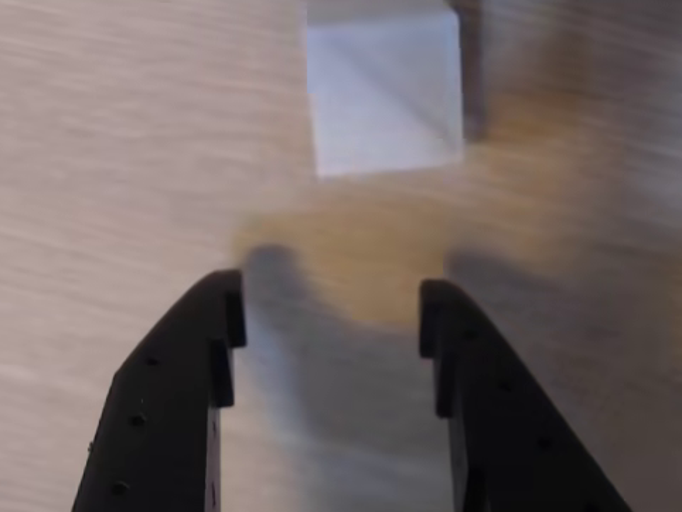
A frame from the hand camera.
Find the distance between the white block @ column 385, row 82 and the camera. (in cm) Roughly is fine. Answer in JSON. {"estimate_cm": 11}
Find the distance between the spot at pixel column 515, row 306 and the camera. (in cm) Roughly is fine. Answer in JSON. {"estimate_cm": 14}
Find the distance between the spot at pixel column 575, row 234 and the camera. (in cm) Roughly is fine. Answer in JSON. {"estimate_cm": 13}
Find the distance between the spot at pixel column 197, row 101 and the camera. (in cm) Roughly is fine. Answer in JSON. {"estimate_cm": 12}
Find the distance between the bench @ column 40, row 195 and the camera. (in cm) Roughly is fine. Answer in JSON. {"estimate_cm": 13}
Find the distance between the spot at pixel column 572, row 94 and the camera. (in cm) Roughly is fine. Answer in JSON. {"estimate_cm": 12}
